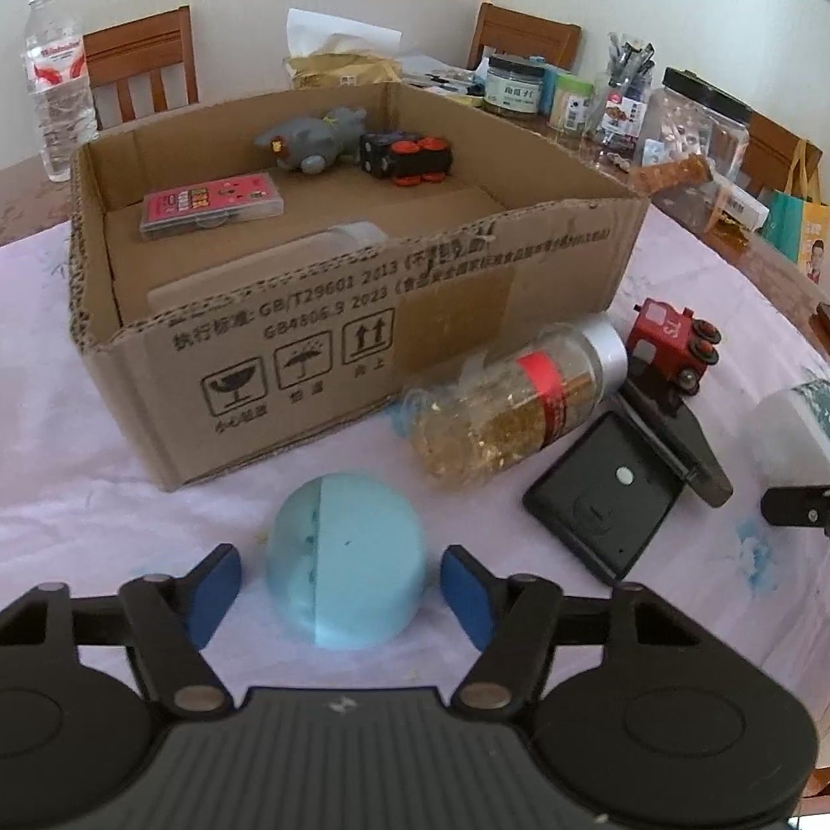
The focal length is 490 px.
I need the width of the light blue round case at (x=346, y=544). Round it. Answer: 5 centimeters
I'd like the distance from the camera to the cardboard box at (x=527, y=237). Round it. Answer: 16 centimeters
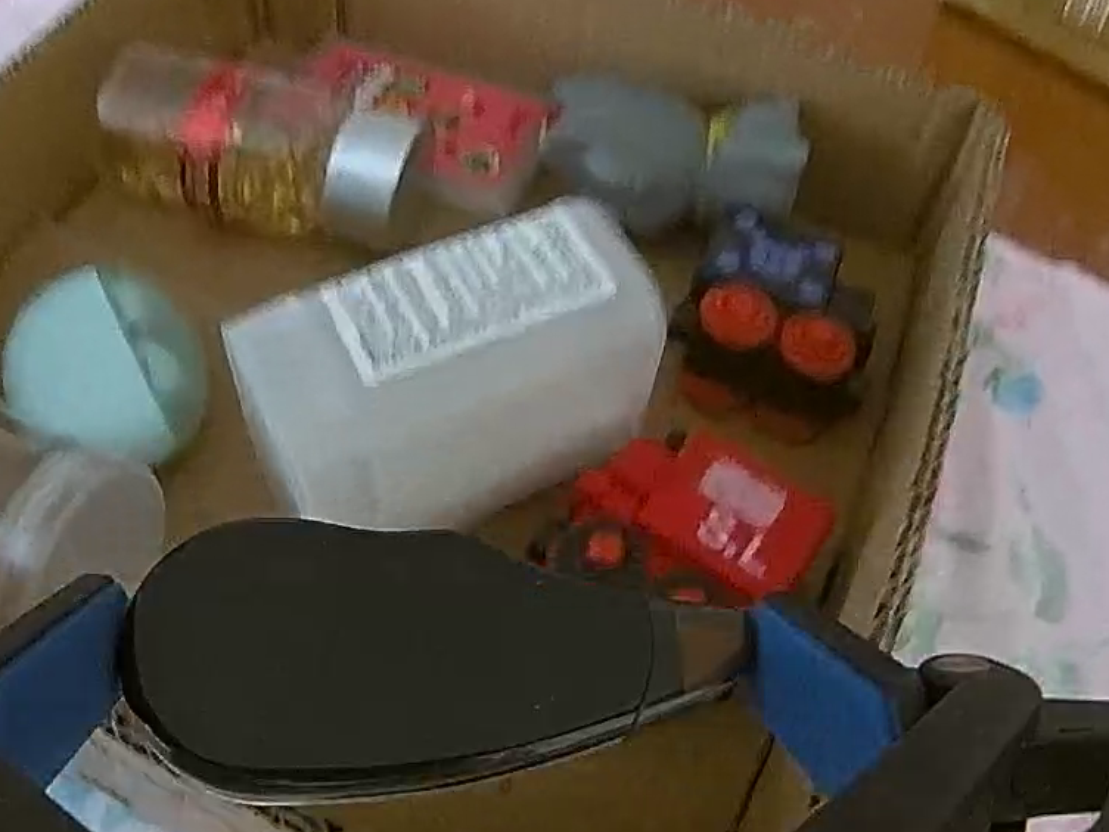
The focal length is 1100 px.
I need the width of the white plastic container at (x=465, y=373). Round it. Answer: 6 centimeters
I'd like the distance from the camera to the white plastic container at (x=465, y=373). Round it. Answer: 21 centimeters
